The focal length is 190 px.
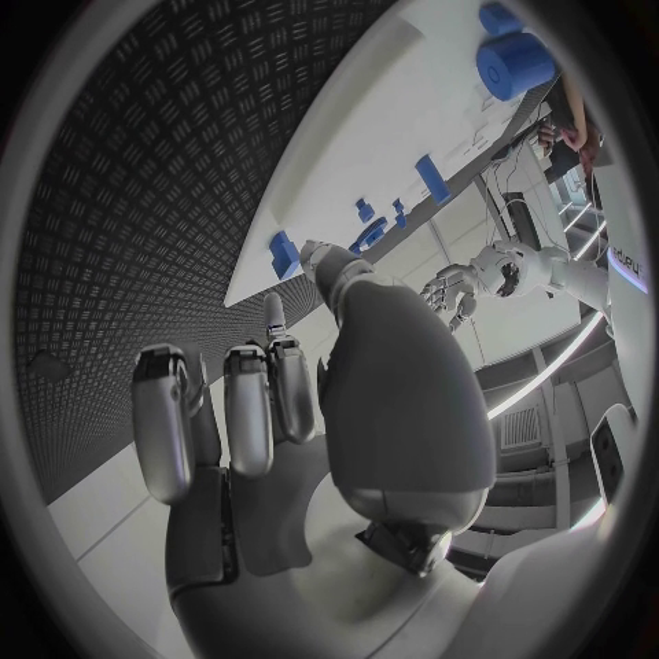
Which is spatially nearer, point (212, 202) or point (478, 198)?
point (212, 202)

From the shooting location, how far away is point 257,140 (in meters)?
0.064

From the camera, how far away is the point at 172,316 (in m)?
0.121

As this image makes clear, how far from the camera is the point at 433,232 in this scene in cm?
131.9

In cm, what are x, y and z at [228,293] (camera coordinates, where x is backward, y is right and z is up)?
(-16.3, -9.2, 2.8)

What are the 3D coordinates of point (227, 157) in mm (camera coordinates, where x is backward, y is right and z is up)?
(-61, -42, 60)

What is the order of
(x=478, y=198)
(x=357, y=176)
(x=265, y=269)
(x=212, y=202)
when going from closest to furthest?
(x=212, y=202) → (x=357, y=176) → (x=265, y=269) → (x=478, y=198)

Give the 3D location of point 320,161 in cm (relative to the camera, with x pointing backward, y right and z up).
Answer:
(-7.5, -0.2, 6.4)

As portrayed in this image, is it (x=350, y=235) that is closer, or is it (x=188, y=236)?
(x=188, y=236)

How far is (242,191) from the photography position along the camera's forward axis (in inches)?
3.28

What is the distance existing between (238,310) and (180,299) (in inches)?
4.42

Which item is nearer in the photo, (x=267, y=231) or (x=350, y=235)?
(x=267, y=231)

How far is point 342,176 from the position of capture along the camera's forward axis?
9.7 centimetres

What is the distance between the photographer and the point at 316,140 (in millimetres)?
69

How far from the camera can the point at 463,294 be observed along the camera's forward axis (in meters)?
0.340

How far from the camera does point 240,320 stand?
0.270 metres

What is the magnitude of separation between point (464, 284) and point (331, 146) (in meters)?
0.401

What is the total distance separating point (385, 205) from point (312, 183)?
17.4cm

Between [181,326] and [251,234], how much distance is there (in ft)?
0.342

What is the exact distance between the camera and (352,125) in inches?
2.46

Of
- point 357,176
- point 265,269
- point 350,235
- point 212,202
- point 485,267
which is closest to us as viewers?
point 212,202

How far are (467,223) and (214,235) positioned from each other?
166.1cm
